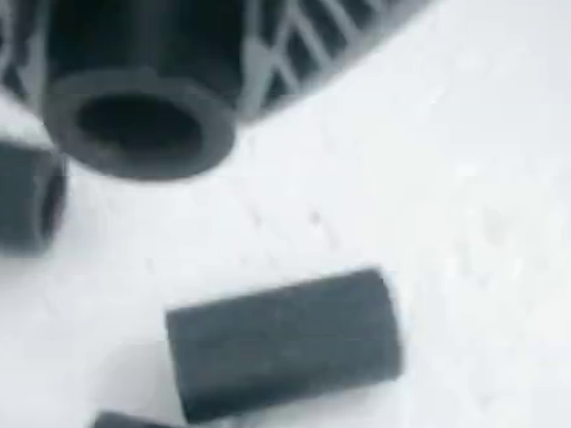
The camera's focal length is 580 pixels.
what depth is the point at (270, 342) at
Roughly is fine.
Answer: about 19 centimetres
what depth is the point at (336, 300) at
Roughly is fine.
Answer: about 19 centimetres
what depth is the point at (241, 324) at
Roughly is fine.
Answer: about 19 centimetres
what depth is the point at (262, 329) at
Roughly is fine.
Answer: about 19 centimetres
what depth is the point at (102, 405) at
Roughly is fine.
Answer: about 23 centimetres
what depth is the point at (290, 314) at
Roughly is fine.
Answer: about 19 centimetres
